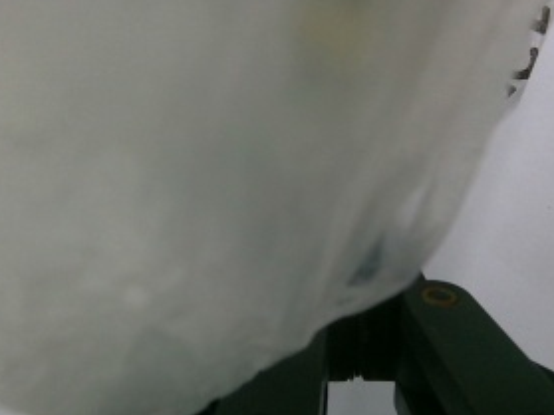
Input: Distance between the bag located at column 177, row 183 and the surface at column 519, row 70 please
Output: about 9.9 centimeters
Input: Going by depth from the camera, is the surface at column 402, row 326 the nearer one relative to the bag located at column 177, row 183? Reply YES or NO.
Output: YES
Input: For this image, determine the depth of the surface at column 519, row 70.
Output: about 11.8 centimeters
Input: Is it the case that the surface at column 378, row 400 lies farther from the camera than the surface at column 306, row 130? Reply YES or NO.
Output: NO
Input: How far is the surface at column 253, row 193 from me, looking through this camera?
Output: about 10.5 centimeters
